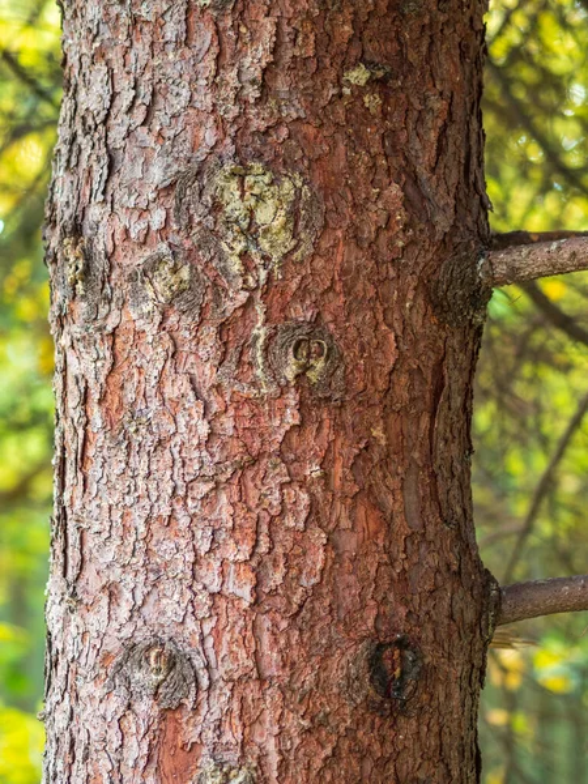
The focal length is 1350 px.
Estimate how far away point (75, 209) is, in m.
0.881
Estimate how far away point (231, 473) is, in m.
0.821
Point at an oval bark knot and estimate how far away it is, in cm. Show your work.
Pixel: (247, 217)
Opposite edges: (175, 196), (316, 238)
Apparent size = sqrt((316 - 175)**2 + (238 - 196)**2) = 147 px
Real size ~ 9.0 cm
Distance from the camera = focal length * real size / apparent size = 1350 * 9.0 / 147 = 82.7 cm
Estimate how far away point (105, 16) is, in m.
0.876
